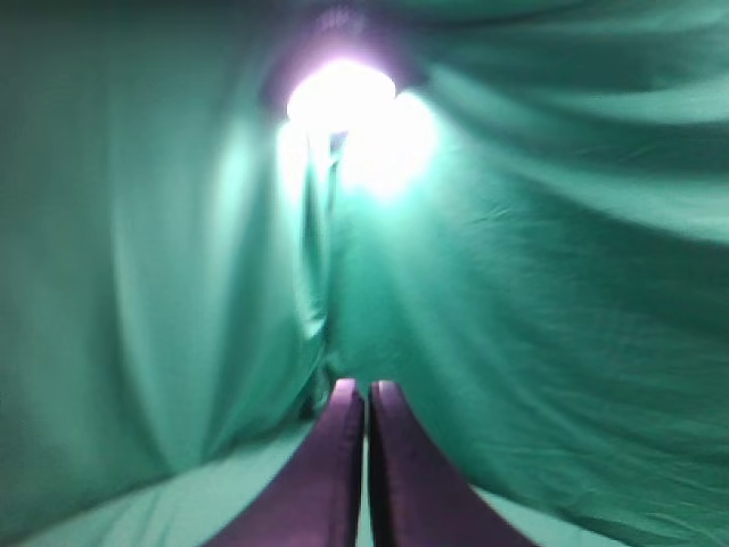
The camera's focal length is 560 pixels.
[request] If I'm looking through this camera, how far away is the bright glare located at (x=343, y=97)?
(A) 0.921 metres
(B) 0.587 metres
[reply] A
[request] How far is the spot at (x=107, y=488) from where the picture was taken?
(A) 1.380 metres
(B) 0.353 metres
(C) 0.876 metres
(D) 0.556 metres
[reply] C
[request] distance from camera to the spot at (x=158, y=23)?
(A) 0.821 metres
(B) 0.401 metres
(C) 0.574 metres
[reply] A
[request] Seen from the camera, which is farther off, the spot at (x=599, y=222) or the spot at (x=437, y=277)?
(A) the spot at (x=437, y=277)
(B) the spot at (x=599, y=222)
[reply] A
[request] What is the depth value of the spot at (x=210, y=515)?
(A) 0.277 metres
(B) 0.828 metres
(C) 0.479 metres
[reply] B
